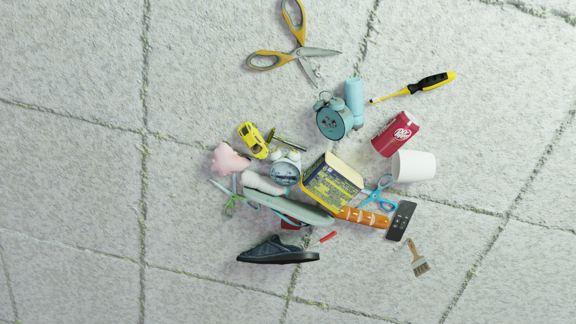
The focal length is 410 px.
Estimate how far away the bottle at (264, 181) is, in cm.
112.2
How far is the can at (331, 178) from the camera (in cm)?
107.7
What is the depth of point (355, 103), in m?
0.958
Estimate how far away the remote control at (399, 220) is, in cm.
115.5
